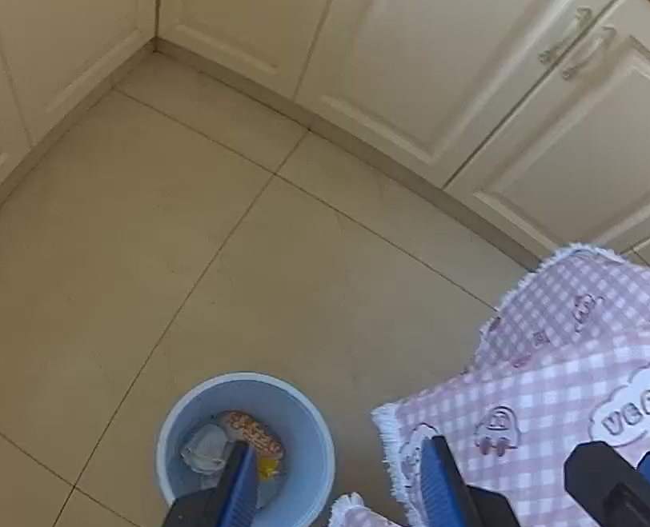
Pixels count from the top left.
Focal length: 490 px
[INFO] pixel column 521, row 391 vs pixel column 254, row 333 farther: Pixel column 254, row 333
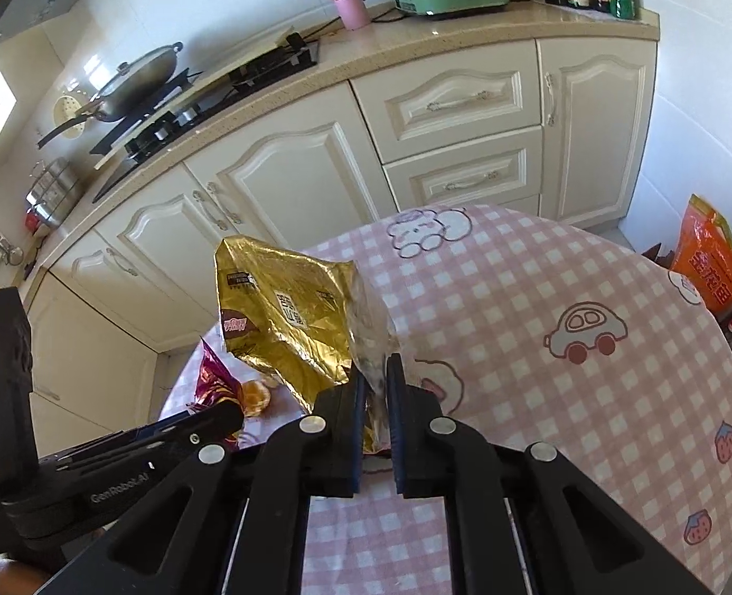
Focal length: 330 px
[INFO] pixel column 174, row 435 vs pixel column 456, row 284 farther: Pixel column 456, row 284
